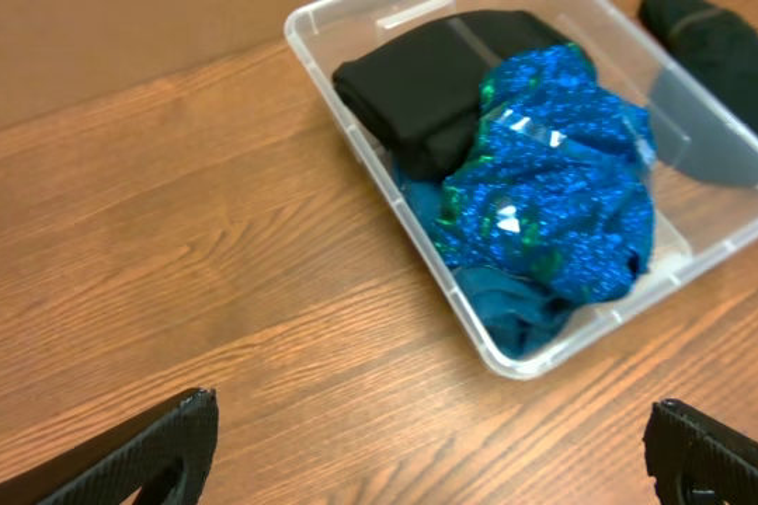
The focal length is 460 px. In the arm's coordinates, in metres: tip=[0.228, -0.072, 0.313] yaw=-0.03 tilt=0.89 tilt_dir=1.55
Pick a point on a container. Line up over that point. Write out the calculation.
Container: at (729, 190)
Spot straight below the gripper: (435, 453)
Error right in the picture ≈ 0.246 m
Error up in the picture ≈ 0.204 m
Picture right, in the arm's axes = (cos(yaw), sin(yaw)) = (cos(-0.03), sin(-0.03)) = (1.000, -0.030)
Picture up, in the arm's axes = (-sin(yaw), cos(yaw)) = (0.030, 1.000)
Move = error right × picture right + error up × picture up = 0.246 × (1.000, -0.030) + 0.204 × (0.030, 1.000) = (0.252, 0.197) m
New position = tip + move = (0.228, -0.072) + (0.252, 0.197) = (0.480, 0.125) m
Length of the move = √(0.252² + 0.197²) = 0.320 m
Lined up before the move (within 0.02 m)? 0.320 ≥ 0.02, so no
